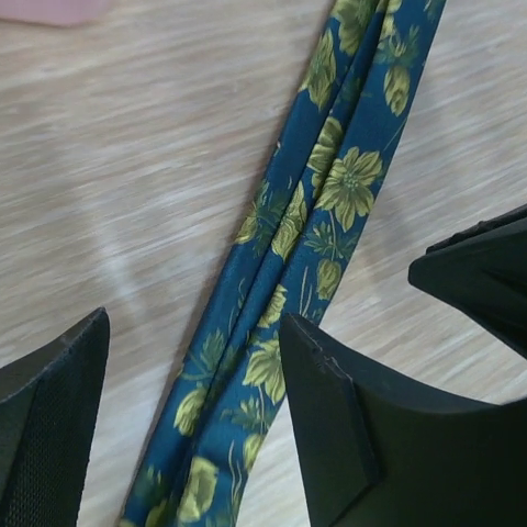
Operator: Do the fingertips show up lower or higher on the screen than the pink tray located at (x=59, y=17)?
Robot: Lower
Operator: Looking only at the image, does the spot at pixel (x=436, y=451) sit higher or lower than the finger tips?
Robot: Lower
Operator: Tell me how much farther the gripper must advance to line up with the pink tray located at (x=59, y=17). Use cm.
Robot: 11.2 centimeters
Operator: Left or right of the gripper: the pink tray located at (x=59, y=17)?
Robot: Left
